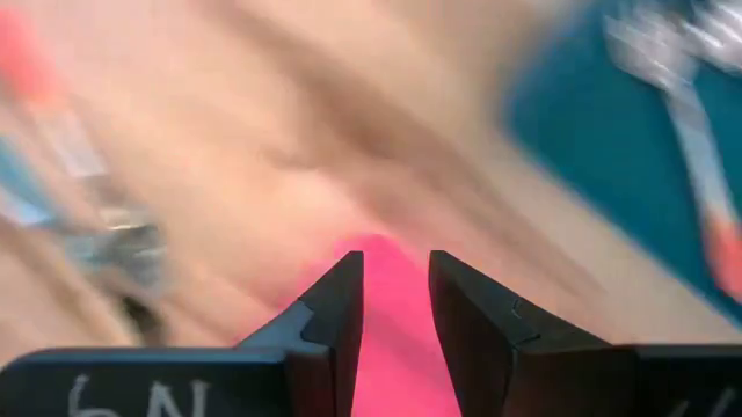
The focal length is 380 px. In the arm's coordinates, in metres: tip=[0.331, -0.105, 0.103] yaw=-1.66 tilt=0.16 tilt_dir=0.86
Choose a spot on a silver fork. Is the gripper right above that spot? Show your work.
Silver fork: pixel (650, 51)
Where the gripper would land: (412, 190)
Gap right in the picture: about 0.116 m
Gap up in the picture: about 0.074 m
Picture right, in the arm's axes = (cos(yaw), sin(yaw)) = (cos(-1.66), sin(-1.66)) = (-0.089, -0.996)
Picture up, in the arm's axes = (-sin(yaw), cos(yaw)) = (0.996, -0.089)
Move = gap right * picture right + gap up * picture up = 0.116 * (-0.089, -0.996) + 0.074 * (0.996, -0.089) = (0.063, -0.122) m
Target = tip + move = (0.331, -0.105) + (0.063, -0.122) = (0.394, -0.227) m
Length of the move = sqrt(0.063^2 + (-0.122)^2) = 0.137 m
Lined up (within 0.02 m)? 0.137 >= 0.02, so no
